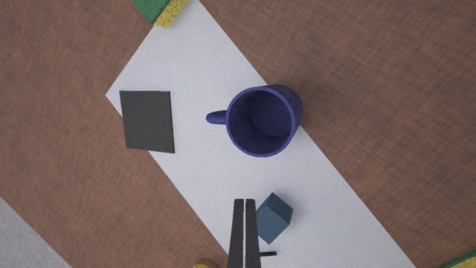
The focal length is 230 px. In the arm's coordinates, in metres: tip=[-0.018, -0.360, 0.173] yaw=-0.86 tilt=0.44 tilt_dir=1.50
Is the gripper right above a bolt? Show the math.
Bolt: pixel (268, 254)
Spot straight below the gripper: (277, 153)
Error right in the picture ≈ -0.019 m
Error up in the picture ≈ -0.177 m
Picture right, in the arm's axes = (cos(yaw), sin(yaw)) = (cos(-0.86), sin(-0.86)) = (0.652, -0.758)
Picture up, in the arm's axes = (-sin(yaw), cos(yaw)) = (0.758, 0.652)
Move = error right × picture right + error up × picture up = -0.019 × (0.652, -0.758) + (-0.177) × (0.758, 0.652) = (-0.147, -0.101) m
New position = tip + move = (-0.018, -0.360) + (-0.147, -0.101) = (-0.165, -0.461) m
Length of the move = √((-0.147)² + (-0.101)²) = 0.178 m
Lined up (within 0.02 m)? 0.178 ≥ 0.02, so no
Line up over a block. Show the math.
Block: pixel (273, 218)
Spot straight below the gripper: (277, 153)
Error right in the picture ≈ -0.008 m
Error up in the picture ≈ -0.098 m
Picture right, in the arm's axes = (cos(yaw), sin(yaw)) = (cos(-0.86), sin(-0.86)) = (0.652, -0.758)
Picture up, in the arm's axes = (-sin(yaw), cos(yaw)) = (0.758, 0.652)
Move = error right × picture right + error up × picture up = -0.008 × (0.652, -0.758) + (-0.098) × (0.758, 0.652) = (-0.080, -0.058) m
New position = tip + move = (-0.018, -0.360) + (-0.080, -0.058) = (-0.098, -0.418) m
Length of the move = √((-0.080)² + (-0.058)²) = 0.099 m
Lined up before the move (within 0.02 m)? 0.099 ≥ 0.02, so no
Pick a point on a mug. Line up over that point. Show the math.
Mug: pixel (261, 119)
Spot straight below the gripper: (277, 153)
Error right in the picture ≈ -0.036 m
Error up in the picture ≈ 0.016 m
Picture right, in the arm's axes = (cos(yaw), sin(yaw)) = (cos(-0.86), sin(-0.86)) = (0.652, -0.758)
Picture up, in the arm's axes = (-sin(yaw), cos(yaw)) = (0.758, 0.652)
Move = error right × picture right + error up × picture up = -0.036 × (0.652, -0.758) + 0.016 × (0.758, 0.652) = (-0.011, 0.038) m
New position = tip + move = (-0.018, -0.360) + (-0.011, 0.038) = (-0.029, -0.322) m
Length of the move = √((-0.011)² + 0.038²) = 0.040 m
Lined up before the move (within 0.02 m)? 0.040 ≥ 0.02, so no
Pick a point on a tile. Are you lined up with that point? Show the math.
Tile: pixel (148, 120)
Spot straight below the gripper: (277, 153)
Error right in the picture ≈ -0.214 m
Error up in the picture ≈ 0.002 m
Picture right, in the arm's axes = (cos(yaw), sin(yaw)) = (cos(-0.86), sin(-0.86)) = (0.652, -0.758)
Picture up, in the arm's axes = (-sin(yaw), cos(yaw)) = (0.758, 0.652)
Move = error right × picture right + error up × picture up = -0.214 × (0.652, -0.758) + 0.002 × (0.758, 0.652) = (-0.138, 0.164) m
New position = tip + move = (-0.018, -0.360) + (-0.138, 0.164) = (-0.156, -0.196) m
Length of the move = √((-0.138)² + 0.164²) = 0.214 m
Lined up (within 0.02 m)? 0.214 ≥ 0.02, so no
